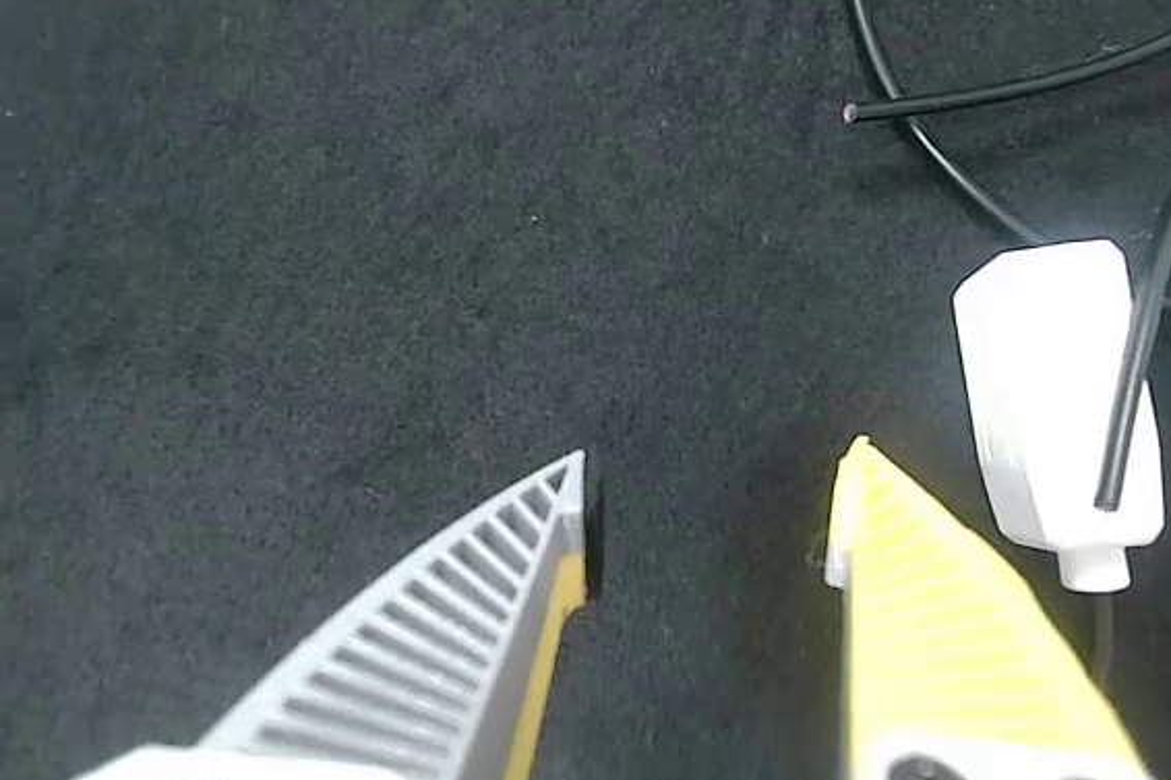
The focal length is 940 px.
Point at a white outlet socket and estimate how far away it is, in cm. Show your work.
Pixel: (1056, 398)
Edges: (1033, 246), (1093, 592)
Size in the image = sqrt((1093 - 1033)**2 + (592 - 246)**2) = 351 px
True size ~ 5.7 cm
Distance from the camera = focal length * true size / size in the image = 940 * 5.7 / 351 = 15.3 cm
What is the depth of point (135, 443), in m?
0.177
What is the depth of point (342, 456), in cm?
17.6
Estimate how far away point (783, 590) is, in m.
0.170
